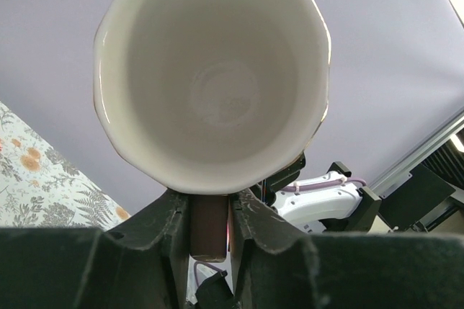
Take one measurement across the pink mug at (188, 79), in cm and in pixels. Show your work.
Real size: about 8.0 cm
Edge pixels: (93, 79), (328, 79)
Apparent size = 328 - 93 = 235 px
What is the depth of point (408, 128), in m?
0.859
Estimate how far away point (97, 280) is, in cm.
3.6
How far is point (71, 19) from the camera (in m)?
0.710
